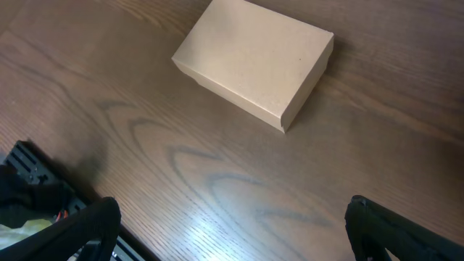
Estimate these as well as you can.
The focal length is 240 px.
### how much further forward from the gripper tips to the box near (x=250, y=53)
Measure in meters.
0.272 metres from the fingertips.

### Where does the box near (x=250, y=53) sit laterally compared with the fingertips (meters)?
0.027 metres right, more or less.

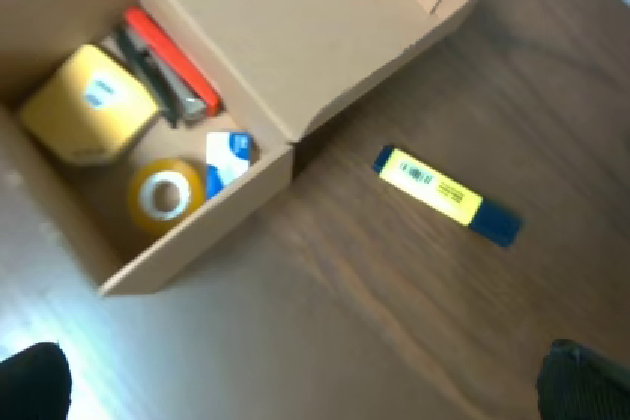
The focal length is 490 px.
### how much further forward from the gripper tips to the yellow highlighter near (x=403, y=172)
Measure in meters.
0.268 metres from the fingertips.

### Where does the tape roll near (x=170, y=173) sit laterally compared with the fingertips (meters)?
0.094 metres left, more or less.

